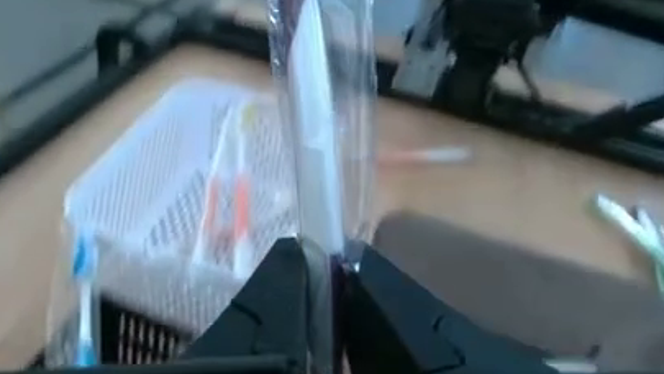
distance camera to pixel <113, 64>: 24.5in
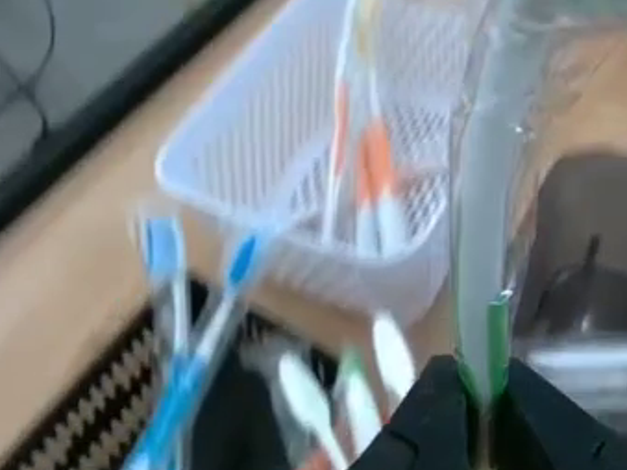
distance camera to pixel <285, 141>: 15.9in
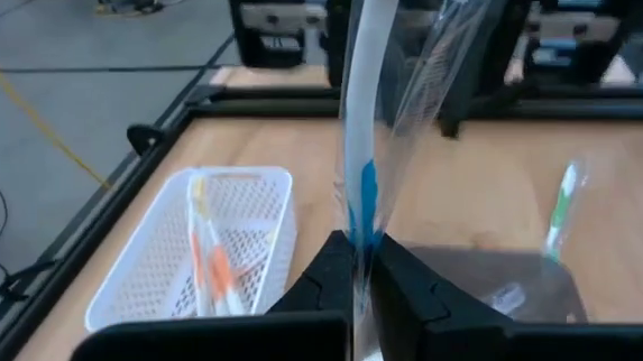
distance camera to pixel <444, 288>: 2.7in
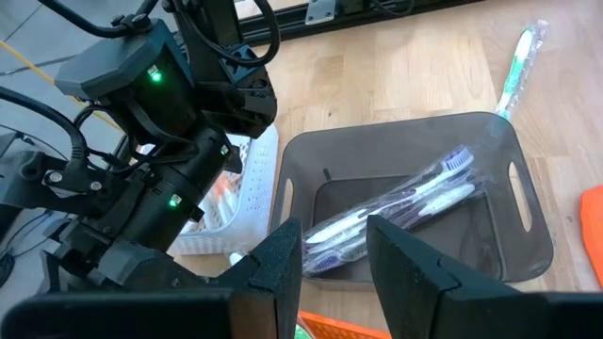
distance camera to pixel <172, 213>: 8.2in
